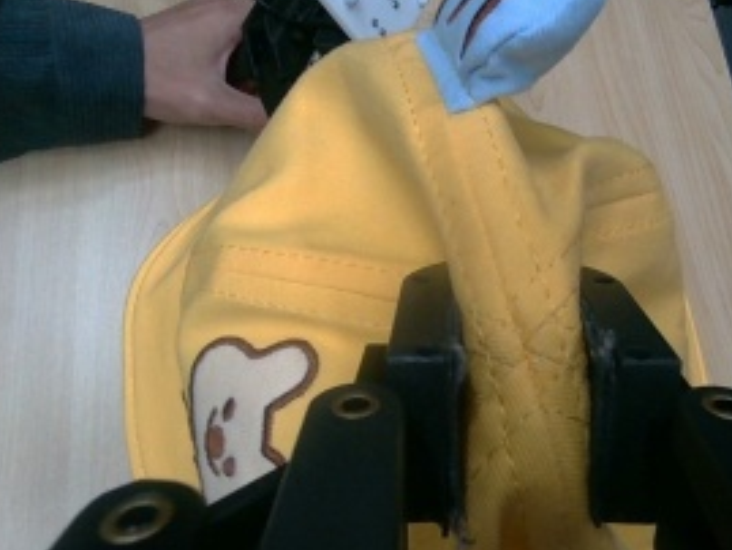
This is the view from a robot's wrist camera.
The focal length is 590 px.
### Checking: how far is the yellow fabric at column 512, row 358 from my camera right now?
Approx. 8.3cm

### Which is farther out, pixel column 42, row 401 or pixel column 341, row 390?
Pixel column 42, row 401

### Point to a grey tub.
No grey tub visible

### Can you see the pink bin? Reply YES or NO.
NO

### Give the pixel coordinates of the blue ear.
column 526, row 14

